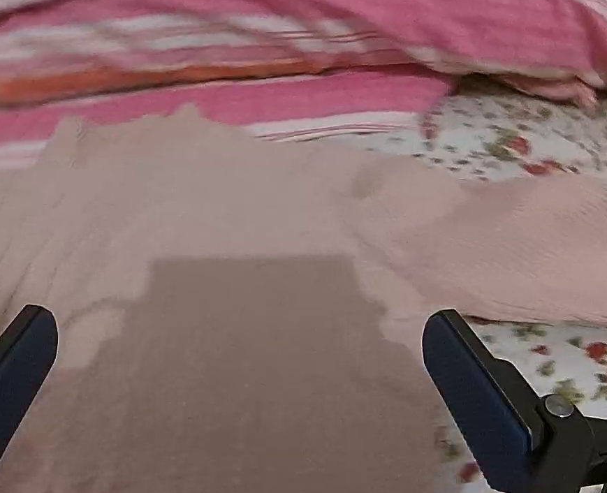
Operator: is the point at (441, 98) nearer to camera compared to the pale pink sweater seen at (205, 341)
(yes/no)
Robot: no
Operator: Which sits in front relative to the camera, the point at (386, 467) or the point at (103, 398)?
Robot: the point at (386, 467)
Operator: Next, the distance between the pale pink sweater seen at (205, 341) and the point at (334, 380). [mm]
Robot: 59 mm
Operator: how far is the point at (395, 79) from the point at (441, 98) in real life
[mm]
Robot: 48 mm
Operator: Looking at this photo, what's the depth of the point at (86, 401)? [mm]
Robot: 159 mm
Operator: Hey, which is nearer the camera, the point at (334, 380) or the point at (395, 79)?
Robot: the point at (334, 380)
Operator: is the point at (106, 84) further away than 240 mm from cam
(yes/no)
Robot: yes
